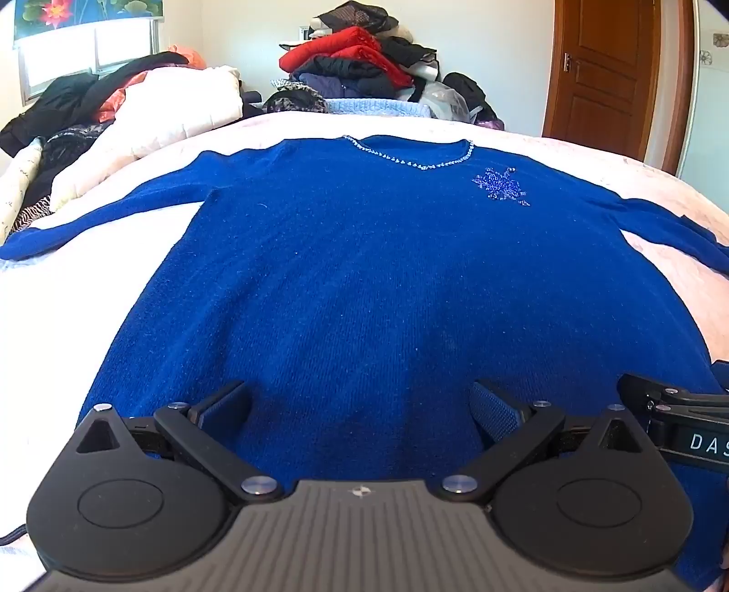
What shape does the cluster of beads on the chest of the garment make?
The beads form a starburst or snowflake-like shape.

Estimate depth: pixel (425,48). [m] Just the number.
1.668

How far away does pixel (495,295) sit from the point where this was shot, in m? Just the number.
0.195

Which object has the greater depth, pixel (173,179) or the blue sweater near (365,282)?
pixel (173,179)

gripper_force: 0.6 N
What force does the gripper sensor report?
0.6 N

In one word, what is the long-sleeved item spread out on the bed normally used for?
Wearing

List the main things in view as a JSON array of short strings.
["long-sleeved top", "bed", "piles of clothes and fabric", "door", "window", "gripper"]

